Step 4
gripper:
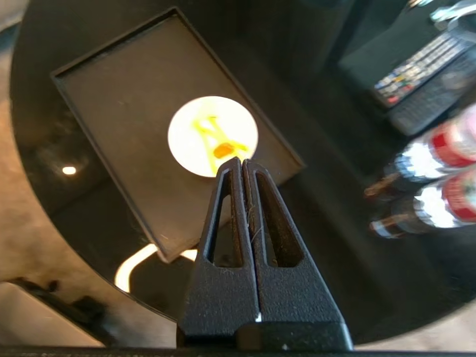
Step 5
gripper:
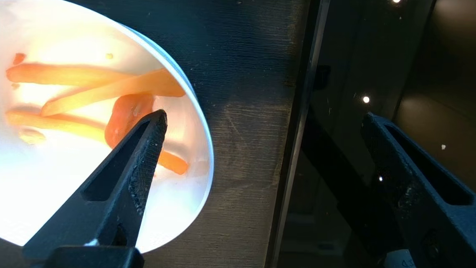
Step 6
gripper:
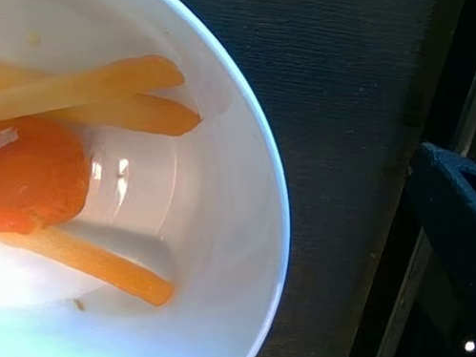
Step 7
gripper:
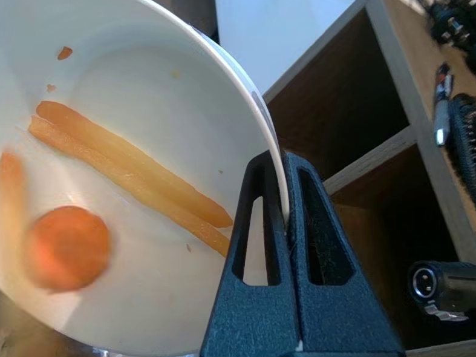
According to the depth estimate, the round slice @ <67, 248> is 15.3 cm from the camera.
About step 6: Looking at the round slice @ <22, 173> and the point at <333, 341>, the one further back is the point at <333, 341>.
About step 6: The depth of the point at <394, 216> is 16.4 cm.
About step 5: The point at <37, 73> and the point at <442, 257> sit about 17.5 cm from each other.
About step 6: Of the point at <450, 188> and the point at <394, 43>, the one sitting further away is the point at <394, 43>.
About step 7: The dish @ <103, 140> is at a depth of 14.7 cm.
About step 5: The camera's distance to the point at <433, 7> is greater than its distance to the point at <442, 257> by 5.9 cm.
